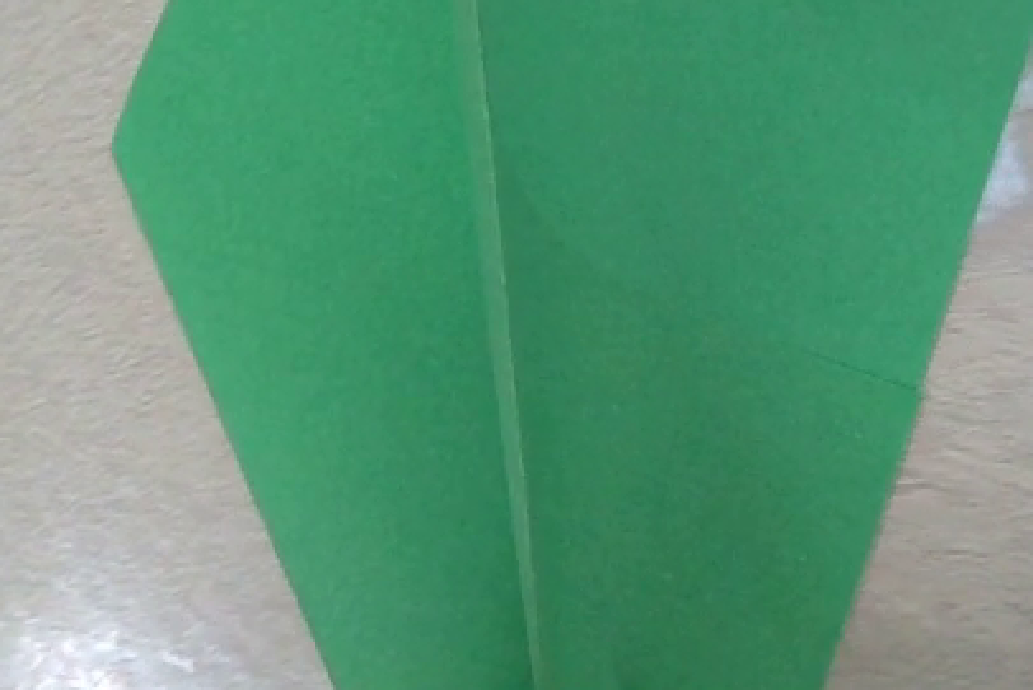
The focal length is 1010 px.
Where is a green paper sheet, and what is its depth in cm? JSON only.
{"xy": [563, 123], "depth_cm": 11.4}
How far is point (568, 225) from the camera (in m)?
0.113
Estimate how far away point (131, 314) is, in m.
0.119
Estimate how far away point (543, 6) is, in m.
0.117
